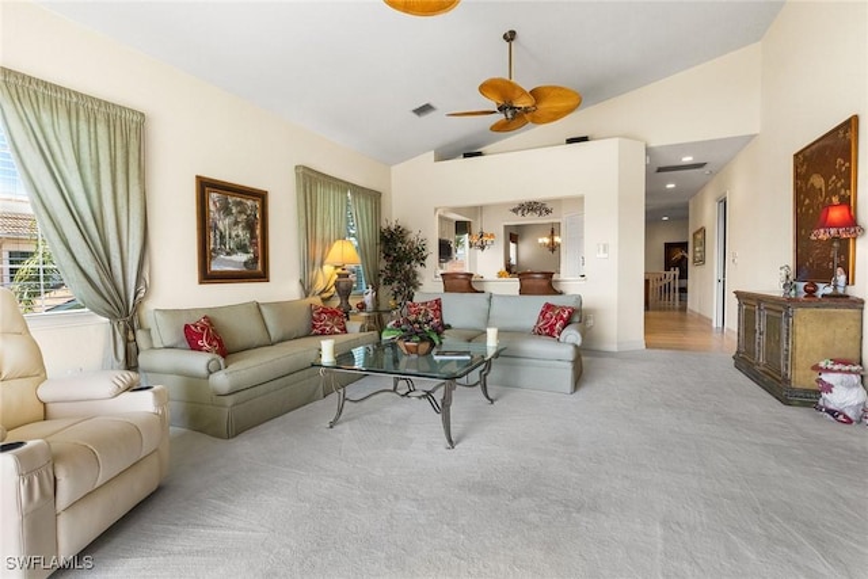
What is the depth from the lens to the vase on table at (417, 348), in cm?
325.2
